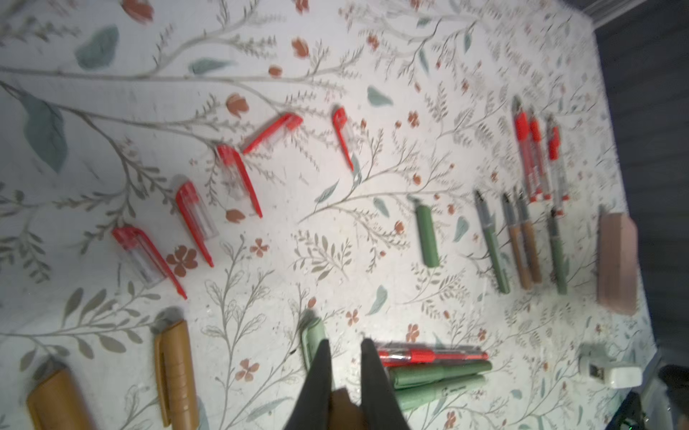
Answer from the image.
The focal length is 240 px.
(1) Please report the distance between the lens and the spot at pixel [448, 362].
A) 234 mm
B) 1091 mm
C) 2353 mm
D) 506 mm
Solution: A) 234 mm
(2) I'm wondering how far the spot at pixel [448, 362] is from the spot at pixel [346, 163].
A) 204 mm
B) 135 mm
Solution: A) 204 mm
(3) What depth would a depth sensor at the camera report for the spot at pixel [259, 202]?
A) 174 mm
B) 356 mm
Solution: A) 174 mm
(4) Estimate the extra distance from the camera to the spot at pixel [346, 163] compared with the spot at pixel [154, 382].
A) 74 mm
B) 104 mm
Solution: A) 74 mm
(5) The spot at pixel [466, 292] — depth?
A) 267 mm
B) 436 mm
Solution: A) 267 mm
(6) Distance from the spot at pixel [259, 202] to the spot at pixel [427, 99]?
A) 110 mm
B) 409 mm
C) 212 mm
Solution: C) 212 mm
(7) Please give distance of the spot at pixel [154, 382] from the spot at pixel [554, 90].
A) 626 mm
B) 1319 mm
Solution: A) 626 mm
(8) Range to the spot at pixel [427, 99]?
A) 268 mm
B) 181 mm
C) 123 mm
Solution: A) 268 mm
